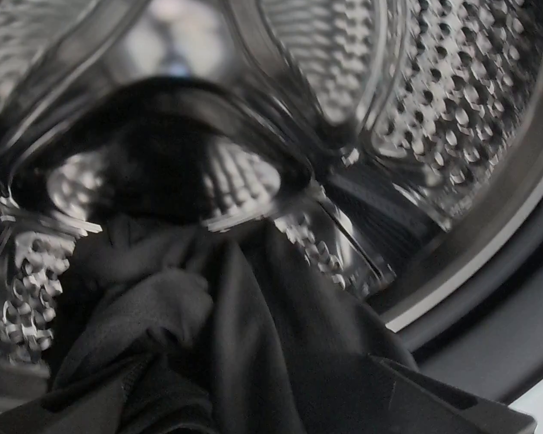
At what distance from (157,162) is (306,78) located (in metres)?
0.188

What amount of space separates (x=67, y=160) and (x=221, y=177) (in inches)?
6.89

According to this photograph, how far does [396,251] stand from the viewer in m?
0.214

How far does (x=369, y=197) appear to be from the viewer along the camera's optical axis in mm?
235

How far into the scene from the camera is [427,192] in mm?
227

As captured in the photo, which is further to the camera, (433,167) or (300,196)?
(300,196)

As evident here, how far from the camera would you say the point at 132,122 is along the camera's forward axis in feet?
0.589

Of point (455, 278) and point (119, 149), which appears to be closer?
point (455, 278)

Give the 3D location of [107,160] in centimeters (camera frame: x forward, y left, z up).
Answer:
(19.8, 16.9, 6.4)

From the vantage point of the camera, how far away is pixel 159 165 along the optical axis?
230mm

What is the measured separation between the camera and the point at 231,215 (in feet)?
1.070

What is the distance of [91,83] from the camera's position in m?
0.137

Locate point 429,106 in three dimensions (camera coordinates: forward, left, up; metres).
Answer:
(0.215, -0.178, 0.129)

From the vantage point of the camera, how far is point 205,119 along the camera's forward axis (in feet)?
0.683

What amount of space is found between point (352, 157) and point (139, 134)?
274mm

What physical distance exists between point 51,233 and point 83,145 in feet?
0.395

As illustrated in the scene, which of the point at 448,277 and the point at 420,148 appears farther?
the point at 420,148

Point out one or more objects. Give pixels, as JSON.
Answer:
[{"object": "drum", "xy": [444, 73]}]
